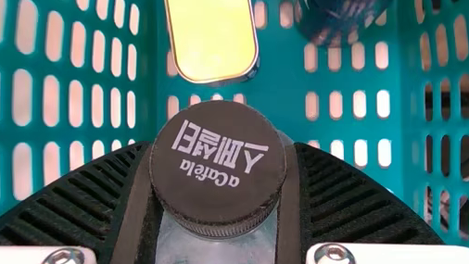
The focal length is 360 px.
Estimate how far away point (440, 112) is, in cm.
22.4
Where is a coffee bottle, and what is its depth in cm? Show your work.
Location: (218, 168)
Opposite edges: (156, 194), (279, 194)
Size in pixels = 279 - 156 = 123 px
Actual size ≈ 3.4 cm
Distance = focal length · actual size / size in pixels = 360 · 3.4 / 123 = 10.0 cm
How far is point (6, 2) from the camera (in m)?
0.155
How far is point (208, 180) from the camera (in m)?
0.102
